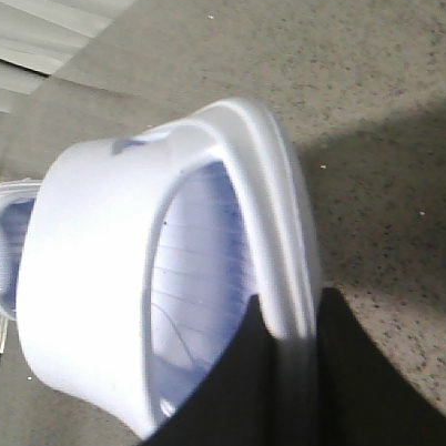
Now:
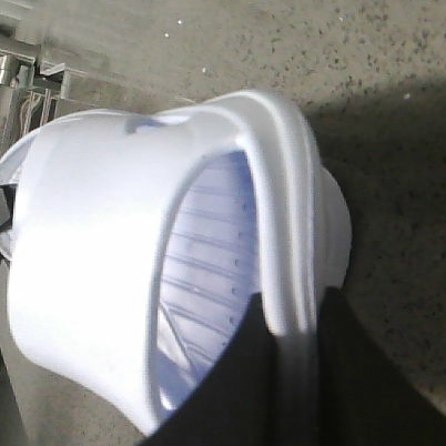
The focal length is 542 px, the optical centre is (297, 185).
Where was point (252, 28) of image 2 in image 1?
hidden
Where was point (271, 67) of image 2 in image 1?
hidden
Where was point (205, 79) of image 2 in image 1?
hidden
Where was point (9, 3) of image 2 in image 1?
out of view
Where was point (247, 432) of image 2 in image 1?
on the gripper
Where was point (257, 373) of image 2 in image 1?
on the gripper
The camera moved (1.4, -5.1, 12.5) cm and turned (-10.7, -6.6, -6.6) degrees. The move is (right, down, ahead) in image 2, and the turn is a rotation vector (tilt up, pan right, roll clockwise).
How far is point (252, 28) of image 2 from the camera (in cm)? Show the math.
In image 1: hidden, so can't triangulate
Depth ≈ 33.5 cm
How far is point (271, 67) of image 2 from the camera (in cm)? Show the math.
In image 1: hidden, so can't triangulate
Depth ≈ 30.5 cm
